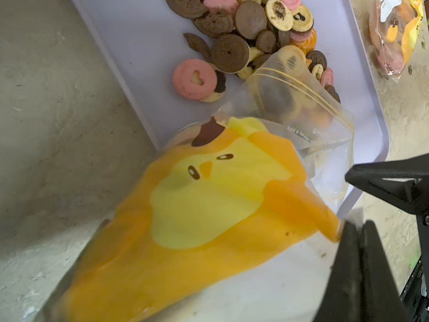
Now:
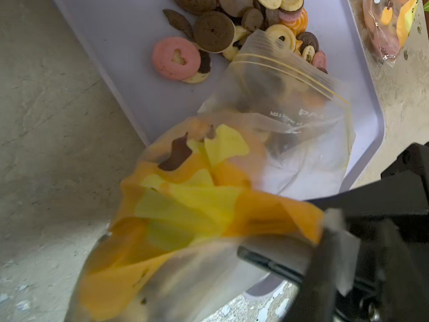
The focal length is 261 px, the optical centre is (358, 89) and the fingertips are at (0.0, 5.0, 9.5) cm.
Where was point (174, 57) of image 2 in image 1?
[193, 78]
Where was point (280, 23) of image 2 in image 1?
[291, 43]
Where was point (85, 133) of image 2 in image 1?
[110, 151]
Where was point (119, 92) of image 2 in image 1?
[142, 112]
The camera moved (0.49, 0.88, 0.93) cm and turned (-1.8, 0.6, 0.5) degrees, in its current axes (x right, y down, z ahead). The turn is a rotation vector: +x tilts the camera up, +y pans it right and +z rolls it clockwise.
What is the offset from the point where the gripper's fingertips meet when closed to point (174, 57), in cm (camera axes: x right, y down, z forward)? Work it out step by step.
In image 1: (193, 78)
Lens distortion: small
Corrected for the turn = (193, 78) rotated by (1.8, -0.6, -0.5) degrees = (189, 71)
Shift in x = 189 - 174 = 15 px
Pixels from centre = 189 - 358 = -169 px
Depth = (focal length · move right - pixels from centre · move ahead) / shift = (261 · 0.49 - (-169) · 0.93) / 15 = (127.89 - (-157.17)) / 15 = 285.06 / 15 = 19.0 cm
Right of the camera = (x - centre x) · depth / focal length = (174 - 358) · 19.0 / 261 = -13.4 cm
Down from the camera = (y - centre y) · depth / focal length = (57 - 89) · 19.0 / 261 = -2.3 cm
From the fingertips = (right, down, depth) - fingertips = (-13.4, -2.3, 19.0) - (0.0, 5.0, 9.5) = (-13.4, -7.3, 9.5) cm
If I closed now, would that point be between the fingertips? no
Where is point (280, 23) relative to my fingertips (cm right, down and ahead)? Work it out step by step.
In image 1: (291, 43)
Lens distortion: small, but non-square pixels can throw off triangulation
Estimated depth ≈ 26.3 cm
Right of the camera ≈ -7.9 cm
Down from the camera ≈ -6.2 cm
From the fingertips = (right, down, depth) - fingertips = (-7.9, -6.2, 26.3) - (0.0, 5.0, 9.5) = (-7.9, -11.2, 16.8) cm
If I closed now, would that point be between the fingertips? no
